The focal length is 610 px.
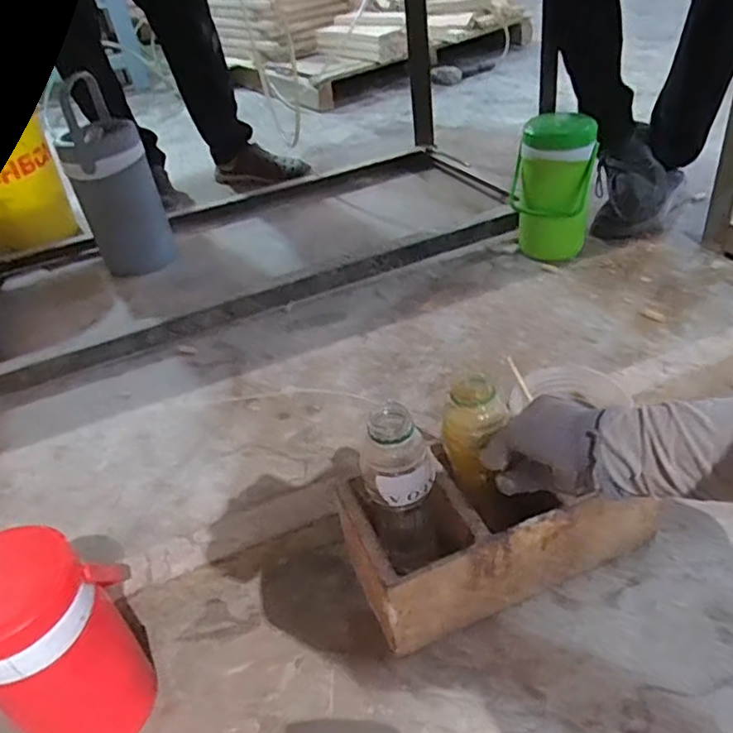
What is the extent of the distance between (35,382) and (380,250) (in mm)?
628

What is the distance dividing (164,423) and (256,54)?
1.863 meters

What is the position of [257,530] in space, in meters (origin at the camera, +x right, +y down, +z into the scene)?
(-0.112, 0.169, 0.625)

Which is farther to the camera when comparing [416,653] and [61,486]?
[61,486]

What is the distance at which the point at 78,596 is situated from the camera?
460mm

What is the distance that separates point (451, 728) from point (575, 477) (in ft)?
0.842

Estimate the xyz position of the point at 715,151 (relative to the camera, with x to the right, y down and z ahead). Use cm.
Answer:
(74.8, -46.1, 130.2)

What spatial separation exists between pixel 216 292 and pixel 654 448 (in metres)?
0.889

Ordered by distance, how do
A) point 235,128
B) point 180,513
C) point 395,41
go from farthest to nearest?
1. point 395,41
2. point 235,128
3. point 180,513

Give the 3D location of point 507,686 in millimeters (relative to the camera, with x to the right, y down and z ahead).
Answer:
(125, 283, 538)

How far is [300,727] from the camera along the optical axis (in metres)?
0.534

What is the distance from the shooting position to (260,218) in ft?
4.578

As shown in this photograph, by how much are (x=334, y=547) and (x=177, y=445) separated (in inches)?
11.45

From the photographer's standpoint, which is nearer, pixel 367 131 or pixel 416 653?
pixel 416 653

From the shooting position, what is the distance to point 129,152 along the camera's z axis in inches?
45.66

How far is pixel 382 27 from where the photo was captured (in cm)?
209.3

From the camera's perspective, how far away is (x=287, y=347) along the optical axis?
39.23 inches

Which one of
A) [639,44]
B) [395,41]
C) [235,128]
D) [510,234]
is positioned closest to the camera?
[510,234]

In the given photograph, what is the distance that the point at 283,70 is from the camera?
2.239m

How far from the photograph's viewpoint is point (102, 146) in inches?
44.13

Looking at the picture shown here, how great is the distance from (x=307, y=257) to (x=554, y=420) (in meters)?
0.851

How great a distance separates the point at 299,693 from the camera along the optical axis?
55.5cm

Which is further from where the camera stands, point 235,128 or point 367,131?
point 367,131
